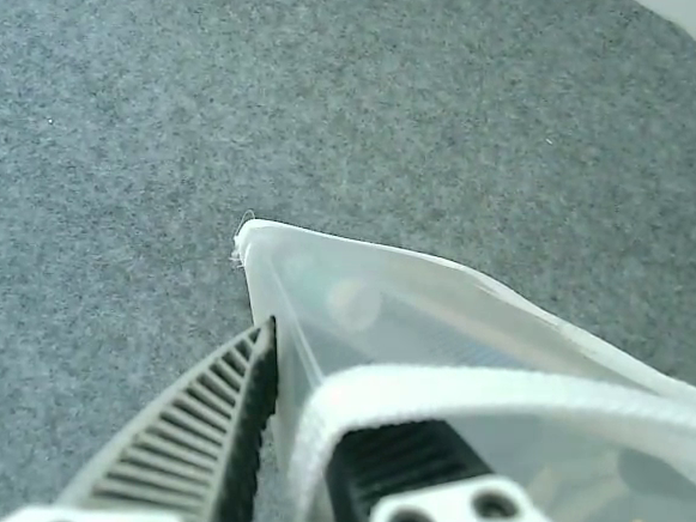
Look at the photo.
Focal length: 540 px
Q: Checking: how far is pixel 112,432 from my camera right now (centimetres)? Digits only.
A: 24.3
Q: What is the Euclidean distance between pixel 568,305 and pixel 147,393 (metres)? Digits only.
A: 0.213
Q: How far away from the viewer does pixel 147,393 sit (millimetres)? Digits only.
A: 250
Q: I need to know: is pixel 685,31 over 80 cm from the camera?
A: no
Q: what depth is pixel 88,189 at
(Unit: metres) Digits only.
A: 0.280
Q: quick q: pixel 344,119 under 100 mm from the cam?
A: no
